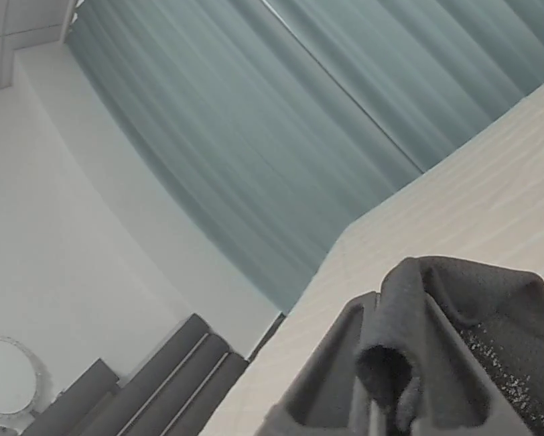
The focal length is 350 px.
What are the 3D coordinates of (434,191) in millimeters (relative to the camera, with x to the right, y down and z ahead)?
(472, -62, 953)

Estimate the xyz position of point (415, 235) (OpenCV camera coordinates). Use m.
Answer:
(0.347, 0.055, 0.822)

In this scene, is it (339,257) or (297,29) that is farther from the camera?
(297,29)

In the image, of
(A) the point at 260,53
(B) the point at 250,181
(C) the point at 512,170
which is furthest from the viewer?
(B) the point at 250,181

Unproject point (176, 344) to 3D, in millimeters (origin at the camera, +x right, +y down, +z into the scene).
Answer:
(-627, 814, 2328)

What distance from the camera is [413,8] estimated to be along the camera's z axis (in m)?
1.128

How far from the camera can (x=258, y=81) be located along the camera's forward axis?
68.70 inches

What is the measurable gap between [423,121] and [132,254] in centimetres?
210.0

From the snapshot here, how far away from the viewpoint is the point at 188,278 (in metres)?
2.549

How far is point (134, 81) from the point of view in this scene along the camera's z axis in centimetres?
235.0

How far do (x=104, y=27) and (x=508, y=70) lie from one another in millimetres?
2643

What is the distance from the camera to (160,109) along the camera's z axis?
91.27 inches

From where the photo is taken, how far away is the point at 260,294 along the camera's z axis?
275.0cm

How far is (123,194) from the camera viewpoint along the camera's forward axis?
253.6cm

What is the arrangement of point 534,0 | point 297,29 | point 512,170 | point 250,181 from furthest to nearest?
point 250,181
point 297,29
point 534,0
point 512,170

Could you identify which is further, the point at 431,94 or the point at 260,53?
the point at 260,53

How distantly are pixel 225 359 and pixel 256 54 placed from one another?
1.936 metres

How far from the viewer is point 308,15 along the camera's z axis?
1.396 m

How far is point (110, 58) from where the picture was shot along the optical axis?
2.401m

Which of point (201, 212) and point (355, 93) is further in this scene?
point (201, 212)

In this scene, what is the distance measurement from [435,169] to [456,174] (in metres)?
0.231

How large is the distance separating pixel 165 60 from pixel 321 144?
115.9cm

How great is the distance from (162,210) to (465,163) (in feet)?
7.236
